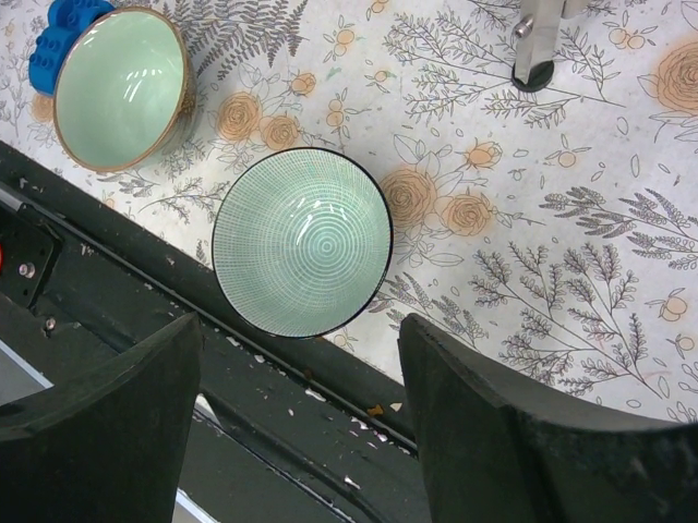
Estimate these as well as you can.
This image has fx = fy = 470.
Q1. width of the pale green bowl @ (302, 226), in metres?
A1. 0.110 m.

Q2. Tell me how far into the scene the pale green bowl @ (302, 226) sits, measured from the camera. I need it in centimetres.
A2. 30.8 cm.

